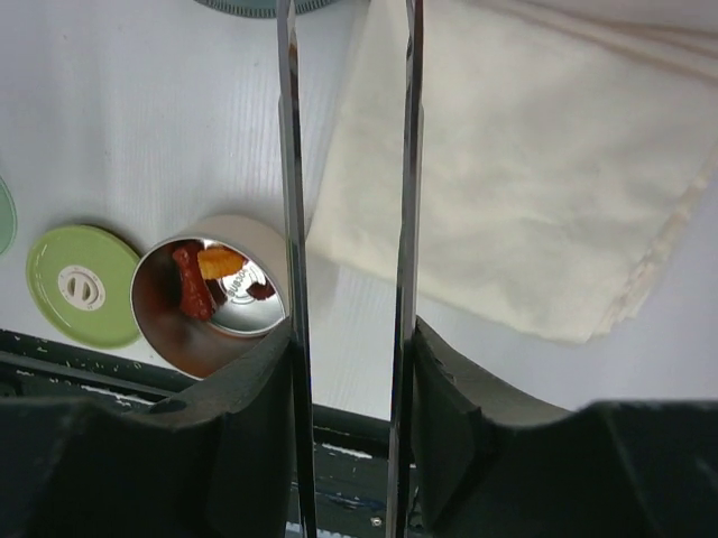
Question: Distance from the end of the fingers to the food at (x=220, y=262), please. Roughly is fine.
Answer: 21 cm

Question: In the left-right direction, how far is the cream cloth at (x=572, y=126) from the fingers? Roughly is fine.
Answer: right 13 cm

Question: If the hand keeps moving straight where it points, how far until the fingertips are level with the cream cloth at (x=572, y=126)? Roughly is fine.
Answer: 16 cm

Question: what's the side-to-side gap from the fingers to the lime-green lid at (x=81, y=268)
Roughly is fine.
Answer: left 23 cm

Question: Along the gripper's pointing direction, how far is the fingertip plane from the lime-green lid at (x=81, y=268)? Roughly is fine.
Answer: 15 cm

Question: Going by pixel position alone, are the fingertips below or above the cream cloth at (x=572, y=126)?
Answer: below

